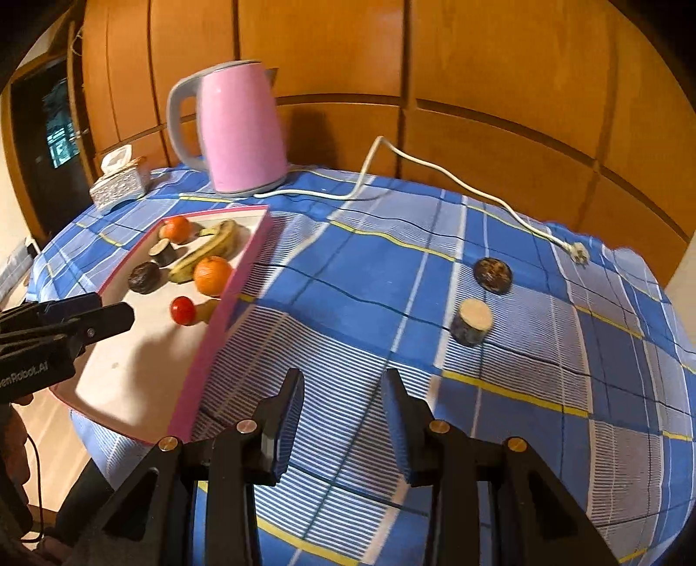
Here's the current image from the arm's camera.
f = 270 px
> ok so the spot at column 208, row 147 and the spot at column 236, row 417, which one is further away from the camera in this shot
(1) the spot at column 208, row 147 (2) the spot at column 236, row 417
(1)
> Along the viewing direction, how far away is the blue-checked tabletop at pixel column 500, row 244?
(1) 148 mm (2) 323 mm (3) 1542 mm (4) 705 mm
(2)
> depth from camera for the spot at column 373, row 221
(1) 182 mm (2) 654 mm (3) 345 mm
(3)
